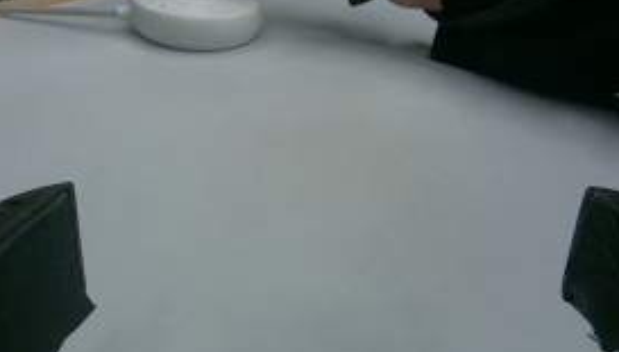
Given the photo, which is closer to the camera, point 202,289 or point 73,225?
point 73,225

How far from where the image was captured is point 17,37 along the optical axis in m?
0.382

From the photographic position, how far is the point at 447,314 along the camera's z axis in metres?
0.211

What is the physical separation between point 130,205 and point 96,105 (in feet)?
0.352

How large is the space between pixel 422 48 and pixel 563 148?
0.178 meters

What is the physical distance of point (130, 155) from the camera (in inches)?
10.64

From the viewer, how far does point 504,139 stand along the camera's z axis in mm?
351

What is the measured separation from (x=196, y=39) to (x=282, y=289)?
258 millimetres

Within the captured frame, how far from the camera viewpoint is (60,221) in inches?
3.07

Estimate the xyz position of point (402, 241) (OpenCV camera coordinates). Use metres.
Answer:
(0.045, 0.032, 0.246)

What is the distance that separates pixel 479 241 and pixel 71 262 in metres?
0.215

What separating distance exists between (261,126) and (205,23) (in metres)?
0.126

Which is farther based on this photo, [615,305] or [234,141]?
[234,141]

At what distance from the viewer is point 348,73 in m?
0.406

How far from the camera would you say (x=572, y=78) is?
403 mm

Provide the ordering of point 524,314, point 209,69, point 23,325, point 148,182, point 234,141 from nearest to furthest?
point 23,325 → point 524,314 → point 148,182 → point 234,141 → point 209,69

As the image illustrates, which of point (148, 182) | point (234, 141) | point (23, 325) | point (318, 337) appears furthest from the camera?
point (234, 141)

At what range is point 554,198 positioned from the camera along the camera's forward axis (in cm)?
29.7

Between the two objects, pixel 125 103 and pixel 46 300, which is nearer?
pixel 46 300

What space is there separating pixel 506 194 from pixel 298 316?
160 mm

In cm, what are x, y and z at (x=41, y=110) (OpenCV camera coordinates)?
(-16.9, -4.2, 29.7)

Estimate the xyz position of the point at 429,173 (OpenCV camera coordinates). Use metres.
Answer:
(0.071, -0.001, 0.300)

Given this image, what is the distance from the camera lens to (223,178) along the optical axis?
0.266 metres
